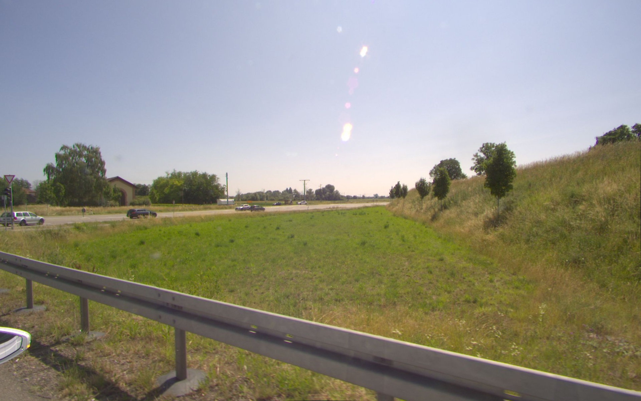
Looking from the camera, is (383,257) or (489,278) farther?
(383,257)

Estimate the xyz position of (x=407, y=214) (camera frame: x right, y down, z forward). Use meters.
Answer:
(13.55, 1.24, 51.55)

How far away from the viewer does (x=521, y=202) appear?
24.6 metres

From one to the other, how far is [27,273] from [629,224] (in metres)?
18.8

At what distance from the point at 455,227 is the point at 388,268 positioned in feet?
45.4

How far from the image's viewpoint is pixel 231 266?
1745cm

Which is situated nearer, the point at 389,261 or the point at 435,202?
the point at 389,261

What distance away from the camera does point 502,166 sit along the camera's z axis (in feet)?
82.3

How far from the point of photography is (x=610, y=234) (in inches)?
538

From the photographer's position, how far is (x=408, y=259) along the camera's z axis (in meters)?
19.6

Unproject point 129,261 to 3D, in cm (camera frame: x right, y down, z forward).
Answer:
(-1107, 305, 1898)

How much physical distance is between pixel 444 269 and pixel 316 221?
114 feet

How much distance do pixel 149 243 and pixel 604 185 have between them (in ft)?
103

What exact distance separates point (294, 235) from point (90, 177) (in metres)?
71.9

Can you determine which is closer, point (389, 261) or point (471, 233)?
point (389, 261)

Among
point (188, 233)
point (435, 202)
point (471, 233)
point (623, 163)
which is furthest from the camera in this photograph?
point (435, 202)

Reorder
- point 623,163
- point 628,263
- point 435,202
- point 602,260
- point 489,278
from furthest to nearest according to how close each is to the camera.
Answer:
point 435,202
point 623,163
point 489,278
point 602,260
point 628,263

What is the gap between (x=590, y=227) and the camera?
15.3 metres

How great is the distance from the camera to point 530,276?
47.5 ft

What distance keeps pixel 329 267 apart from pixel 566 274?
10.2m

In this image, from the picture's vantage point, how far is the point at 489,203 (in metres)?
30.3

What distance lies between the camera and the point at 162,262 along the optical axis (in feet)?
62.3

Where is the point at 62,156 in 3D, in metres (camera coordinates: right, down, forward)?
(-60.89, -11.33, 77.21)
